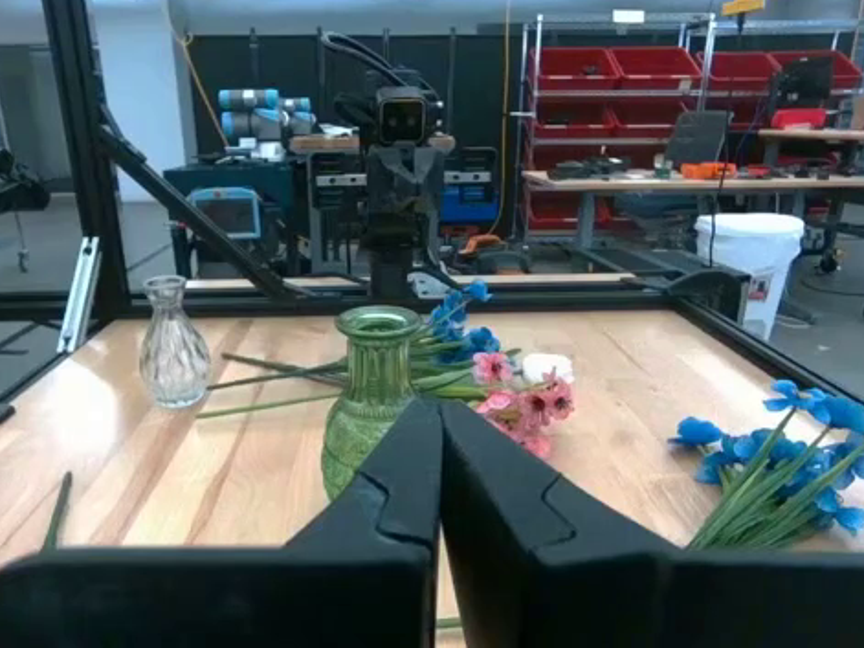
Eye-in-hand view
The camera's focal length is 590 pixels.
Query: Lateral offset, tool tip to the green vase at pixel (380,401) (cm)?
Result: left by 1.3
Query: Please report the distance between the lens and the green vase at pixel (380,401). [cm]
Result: 33.4
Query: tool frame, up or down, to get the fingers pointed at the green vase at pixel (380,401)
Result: down
